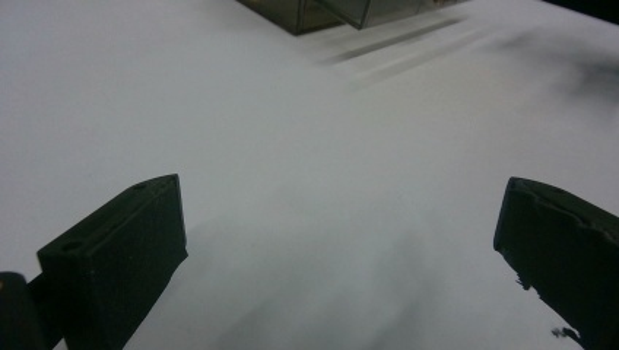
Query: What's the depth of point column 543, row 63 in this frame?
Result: 33.1 centimeters
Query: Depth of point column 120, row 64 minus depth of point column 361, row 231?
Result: 7.4 centimeters
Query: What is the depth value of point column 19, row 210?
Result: 14.3 centimeters
